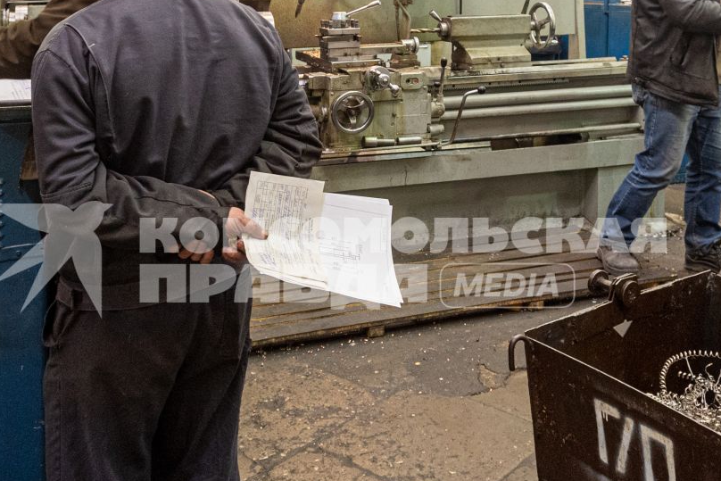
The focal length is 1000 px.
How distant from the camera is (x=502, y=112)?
3.71 metres

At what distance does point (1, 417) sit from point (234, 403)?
2.32 ft

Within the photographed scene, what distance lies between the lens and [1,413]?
2.00 meters

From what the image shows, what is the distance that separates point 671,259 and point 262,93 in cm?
294

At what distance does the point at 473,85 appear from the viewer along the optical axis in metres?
3.73

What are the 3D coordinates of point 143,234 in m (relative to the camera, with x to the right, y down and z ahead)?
(-0.29, -0.01, 1.31)

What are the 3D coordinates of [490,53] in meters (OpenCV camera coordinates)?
(0.51, -0.75, 4.02)

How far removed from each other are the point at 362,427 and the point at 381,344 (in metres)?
0.62

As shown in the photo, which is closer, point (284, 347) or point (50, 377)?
point (50, 377)

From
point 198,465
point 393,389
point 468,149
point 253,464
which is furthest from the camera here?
point 468,149

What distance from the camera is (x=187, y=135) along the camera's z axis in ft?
4.50

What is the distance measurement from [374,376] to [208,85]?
1699 mm

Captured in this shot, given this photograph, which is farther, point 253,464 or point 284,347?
point 284,347

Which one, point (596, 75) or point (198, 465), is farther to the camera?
point (596, 75)

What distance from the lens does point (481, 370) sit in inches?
117

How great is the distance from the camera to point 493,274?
11.8 feet

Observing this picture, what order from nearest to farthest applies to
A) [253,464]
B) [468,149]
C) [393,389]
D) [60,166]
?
[60,166], [253,464], [393,389], [468,149]

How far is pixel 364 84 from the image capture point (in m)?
3.34

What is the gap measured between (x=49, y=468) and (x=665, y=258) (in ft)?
10.2

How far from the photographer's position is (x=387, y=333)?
3289 millimetres

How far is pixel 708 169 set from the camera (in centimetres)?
376

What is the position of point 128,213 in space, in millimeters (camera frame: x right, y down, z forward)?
(-305, -35, 1298)

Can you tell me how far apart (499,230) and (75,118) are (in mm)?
2735
